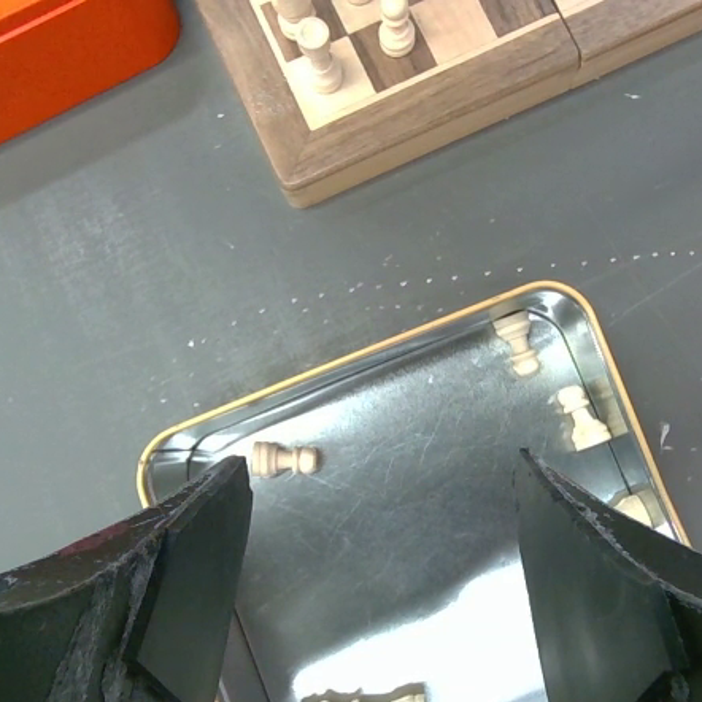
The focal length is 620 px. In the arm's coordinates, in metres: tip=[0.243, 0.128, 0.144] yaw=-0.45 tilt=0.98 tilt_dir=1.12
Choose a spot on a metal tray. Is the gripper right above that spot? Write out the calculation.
Metal tray: pixel (383, 583)
Where the gripper would land: (387, 464)
Gap right in the picture ≈ -0.001 m
Gap up in the picture ≈ -0.053 m
Picture right, in the arm's axes = (cos(yaw), sin(yaw)) = (cos(-0.45), sin(-0.45)) = (0.900, -0.435)
Picture up, in the arm's axes = (-sin(yaw), cos(yaw)) = (0.435, 0.900)
Move = gap right * picture right + gap up * picture up = -0.001 * (0.900, -0.435) + (-0.053) * (0.435, 0.900) = (-0.024, -0.047) m
Goal = tip + move = (0.243, 0.128) + (-0.024, -0.047) = (0.219, 0.081) m
Distance to move = sqrt((-0.024)^2 + (-0.047)^2) = 0.053 m
Lined up (within 0.02 m)? 0.053 >= 0.02, so no
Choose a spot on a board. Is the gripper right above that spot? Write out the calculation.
Board: pixel (488, 59)
Where the gripper would land: (387, 464)
Gap right in the picture ≈ 0.044 m
Gap up in the picture ≈ 0.176 m
Picture right, in the arm's axes = (cos(yaw), sin(yaw)) = (cos(-0.45), sin(-0.45)) = (0.900, -0.435)
Picture up, in the arm's axes = (-sin(yaw), cos(yaw)) = (0.435, 0.900)
Move = gap right * picture right + gap up * picture up = 0.044 * (0.900, -0.435) + 0.176 * (0.435, 0.900) = (0.116, 0.139) m
Goal = tip + move = (0.243, 0.128) + (0.116, 0.139) = (0.359, 0.267) m
Distance to move = sqrt(0.116^2 + 0.139^2) = 0.181 m
Lined up (within 0.02 m)? 0.181 >= 0.02, so no
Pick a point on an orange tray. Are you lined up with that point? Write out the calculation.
Orange tray: pixel (15, 62)
Where the gripper would land: (387, 464)
Gap right in the picture ≈ -0.159 m
Gap up in the picture ≈ 0.169 m
Picture right, in the arm's axes = (cos(yaw), sin(yaw)) = (cos(-0.45), sin(-0.45)) = (0.900, -0.435)
Picture up, in the arm's axes = (-sin(yaw), cos(yaw)) = (0.435, 0.900)
Move = gap right * picture right + gap up * picture up = -0.159 * (0.900, -0.435) + 0.169 * (0.435, 0.900) = (-0.070, 0.221) m
Goal = tip + move = (0.243, 0.128) + (-0.070, 0.221) = (0.173, 0.349) m
Distance to move = sqrt((-0.070)^2 + 0.221^2) = 0.232 m
Lined up (within 0.02 m)? 0.232 >= 0.02, so no
